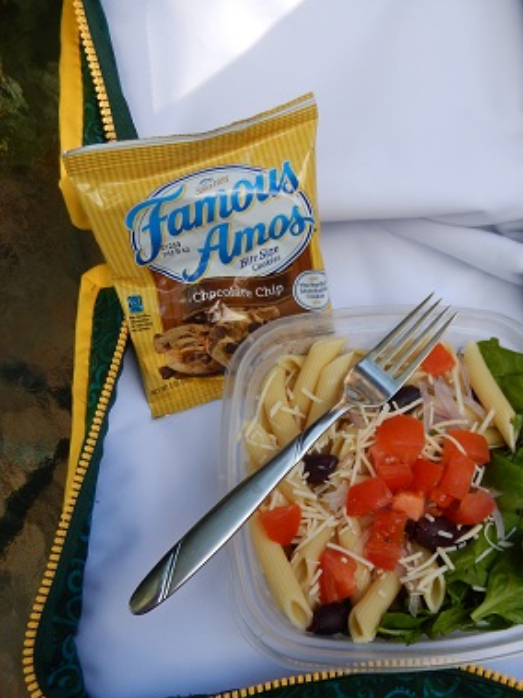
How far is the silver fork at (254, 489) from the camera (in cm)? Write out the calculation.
Edge pixels: (138, 616), (448, 305)
True size ≈ 18.9 cm
Apparent size = √((448 − 138)² + (616 − 305)²) = 439 px
Focal length ≈ 640 px
Depth = focal length × true size / apparent size = 640 × 18.9 / 439 = 27.6 cm
